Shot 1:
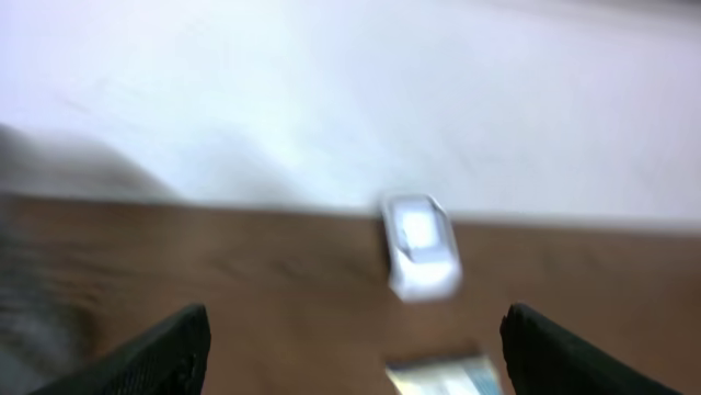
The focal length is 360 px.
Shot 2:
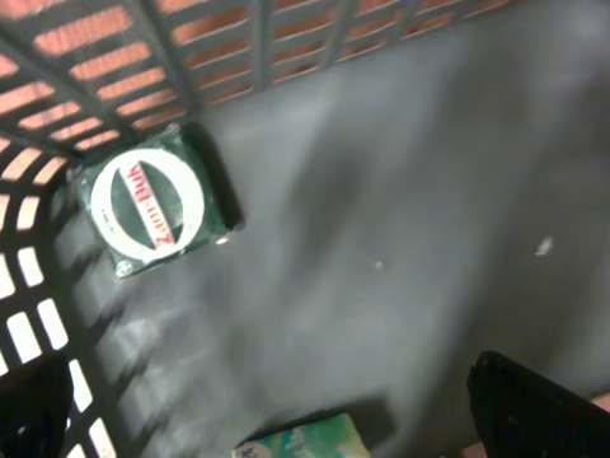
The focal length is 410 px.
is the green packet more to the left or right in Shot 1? right
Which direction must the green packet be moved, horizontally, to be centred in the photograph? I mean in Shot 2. right
